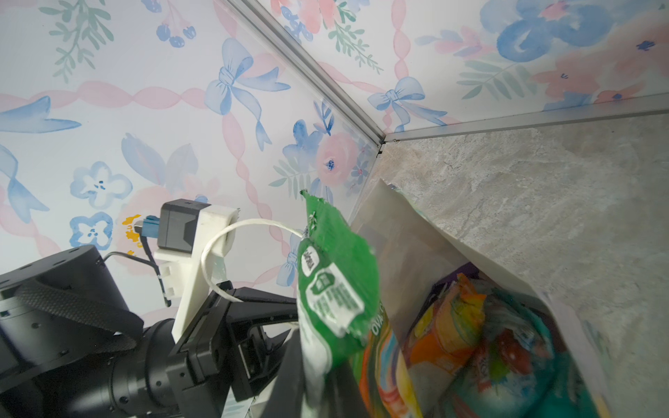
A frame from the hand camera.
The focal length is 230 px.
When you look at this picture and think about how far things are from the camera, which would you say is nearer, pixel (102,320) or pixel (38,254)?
Pixel (102,320)
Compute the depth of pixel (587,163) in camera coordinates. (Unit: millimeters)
299 millimetres
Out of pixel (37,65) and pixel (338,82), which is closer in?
Pixel (37,65)
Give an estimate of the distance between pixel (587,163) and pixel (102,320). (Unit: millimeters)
523 millimetres
